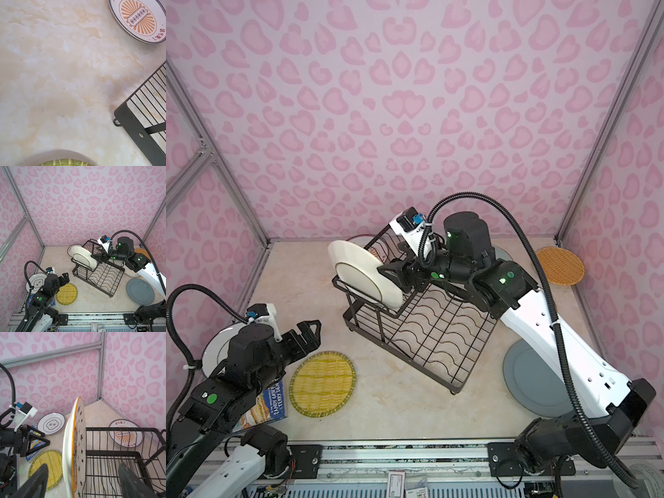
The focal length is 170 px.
Give me the depth of the spot at <126, 154>. Give it in centimeters. Reply in plain English. -> From the viewpoint of this photo, the spot at <126, 154> is 30.0 centimetres away.
the depth at the spot at <22, 102> (centimeters)? Reply in plain English. -> From the lens, the spot at <22, 102> is about 29.9 centimetres away.
How far into the scene is the spot at <81, 132>, counting from the camera (centimeters)? Reply in plain English. -> In camera coordinates, the spot at <81, 132> has a depth of 30.0 centimetres.
How far apart, point to point, are the spot at <81, 132> and the spot at <138, 135> (centimeters)? Reply in plain English. -> In the real scene, the spot at <81, 132> and the spot at <138, 135> are separated by 9.9 centimetres, point to point.
Distance from the spot at <61, 104> to the spot at <81, 107> (centimeters)? Reply in plain English. -> Straight-line distance, the spot at <81, 107> to the spot at <61, 104>: 3.6 centimetres.
So how far away from us is the spot at <81, 107> in this picture (centimeters)? Reply in plain English. -> In camera coordinates, the spot at <81, 107> has a depth of 31.9 centimetres.
